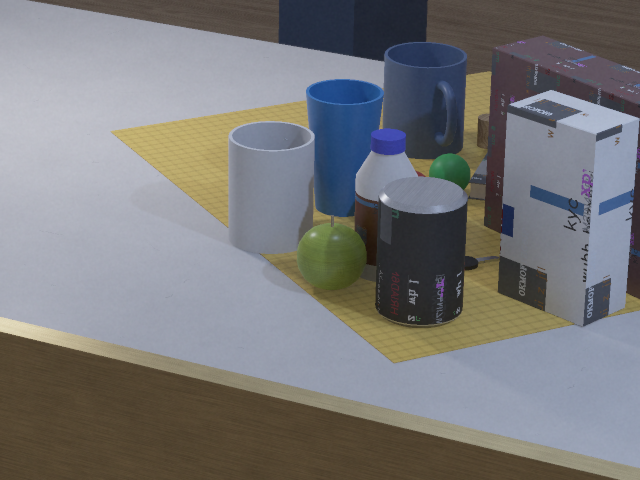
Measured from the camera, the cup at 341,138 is 2.1 metres away.
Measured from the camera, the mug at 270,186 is 2.1 metres away.
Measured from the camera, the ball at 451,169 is 2.2 metres away.
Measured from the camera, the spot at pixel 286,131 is 2.1 metres away.
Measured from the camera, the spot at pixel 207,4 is 5.7 metres away.
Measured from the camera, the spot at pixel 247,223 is 2.1 metres away.
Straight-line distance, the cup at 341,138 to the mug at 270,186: 0.1 metres.
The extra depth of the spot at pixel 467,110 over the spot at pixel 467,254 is 0.4 metres.
